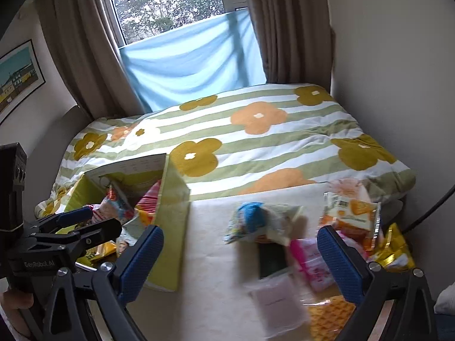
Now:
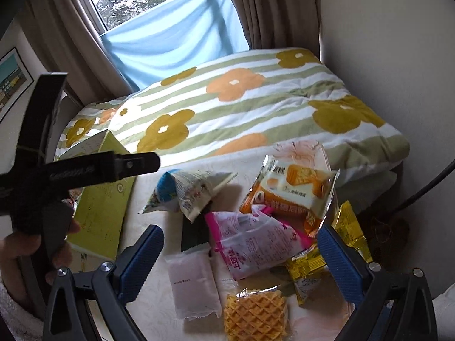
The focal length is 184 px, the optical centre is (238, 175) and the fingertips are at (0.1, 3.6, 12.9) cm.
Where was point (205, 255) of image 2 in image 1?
[289, 276]
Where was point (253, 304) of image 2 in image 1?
[334, 307]
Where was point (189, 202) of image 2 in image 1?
[284, 232]
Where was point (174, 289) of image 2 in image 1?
[265, 310]
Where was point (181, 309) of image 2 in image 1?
[273, 327]
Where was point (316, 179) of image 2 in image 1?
[369, 210]
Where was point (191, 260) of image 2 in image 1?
[281, 282]
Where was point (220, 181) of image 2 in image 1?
[295, 213]
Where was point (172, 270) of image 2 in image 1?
[261, 294]
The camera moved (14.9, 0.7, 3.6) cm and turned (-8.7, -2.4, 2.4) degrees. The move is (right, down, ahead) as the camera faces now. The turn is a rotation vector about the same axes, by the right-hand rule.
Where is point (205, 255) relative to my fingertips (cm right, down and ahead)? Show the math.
In image 1: (289, 276)
Lens distortion: too large to triangulate
Depth by eye ≈ 23.8 cm
Right of the camera ≈ -4.6 cm
Down from the camera ≈ 11.1 cm
Offset = (right, down, depth) - fingertips = (-4.6, 11.1, 23.8) - (0.1, 3.6, 12.9) = (-4.7, 7.5, 10.9) cm
Would the fingertips close on that exact spot? no
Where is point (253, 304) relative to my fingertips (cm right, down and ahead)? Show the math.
In image 1: (334, 307)
Lens distortion: too large to triangulate
Depth by eye ≈ 18.9 cm
Right of the camera ≈ 1.9 cm
Down from the camera ≈ 16.1 cm
Offset = (right, down, depth) - fingertips = (1.9, 16.1, 18.9) - (0.1, 3.6, 12.9) = (1.8, 12.5, 6.0) cm
Would the fingertips close on that exact spot? no
